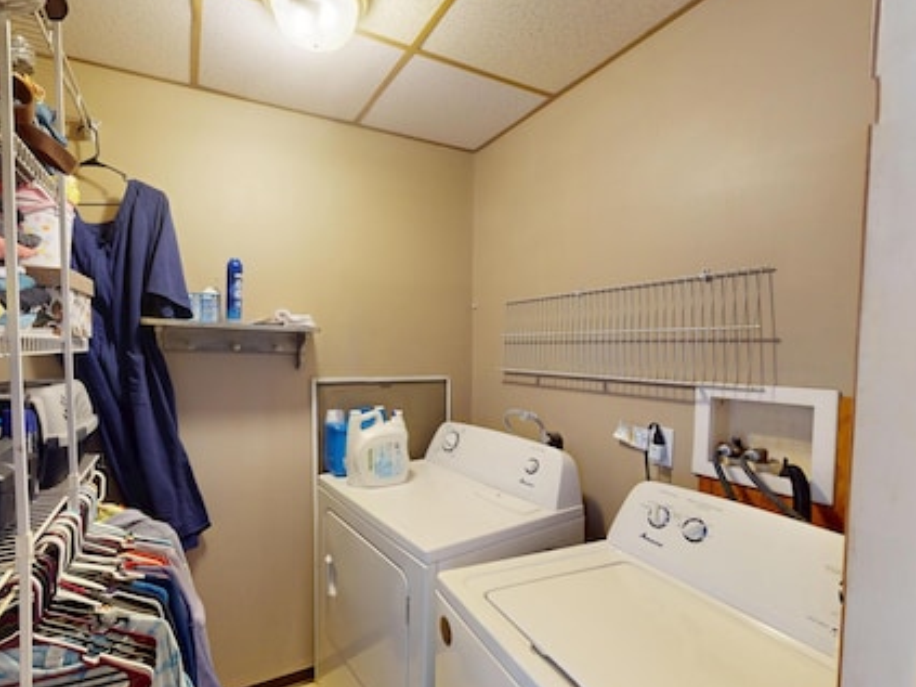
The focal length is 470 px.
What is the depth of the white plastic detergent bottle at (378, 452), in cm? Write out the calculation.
Endpoints: (377, 407), (377, 487)
Actual span ≈ 32.3 cm
Apparent span = 487 − 407 = 80 px
Distance = focal length × actual span / apparent span = 470 × 32.3 / 80 = 189.8 cm
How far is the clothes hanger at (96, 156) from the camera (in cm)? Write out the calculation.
Endpoints: (86, 120), (124, 182)
Actual span ≈ 26.6 cm
Apparent span = √((124 − 86)² + (182 − 120)²) = 73 px
Distance = focal length × actual span / apparent span = 470 × 26.6 / 73 = 171.3 cm
